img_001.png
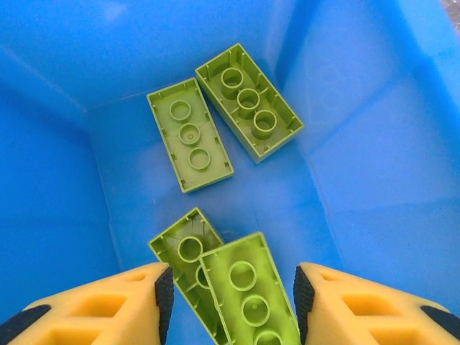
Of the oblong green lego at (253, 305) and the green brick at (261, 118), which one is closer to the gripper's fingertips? the oblong green lego
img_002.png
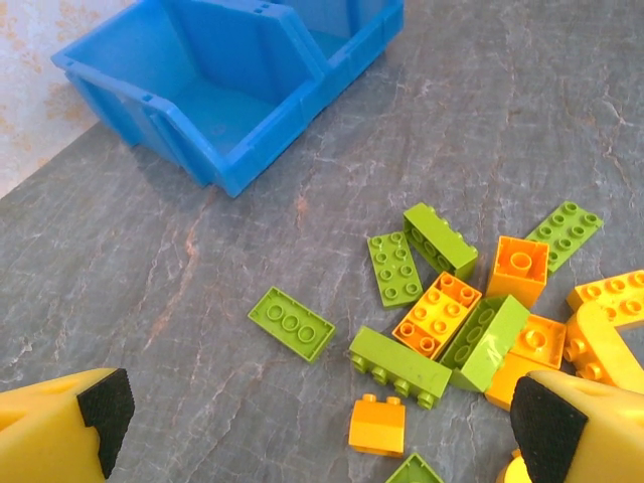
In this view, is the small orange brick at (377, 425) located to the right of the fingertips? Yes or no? yes
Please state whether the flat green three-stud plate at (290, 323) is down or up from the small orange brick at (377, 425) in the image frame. up
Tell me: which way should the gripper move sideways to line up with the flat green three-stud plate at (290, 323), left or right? left
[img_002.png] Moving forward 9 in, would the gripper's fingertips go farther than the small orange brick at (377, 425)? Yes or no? yes
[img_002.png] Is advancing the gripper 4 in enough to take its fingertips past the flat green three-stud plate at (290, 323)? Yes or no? no
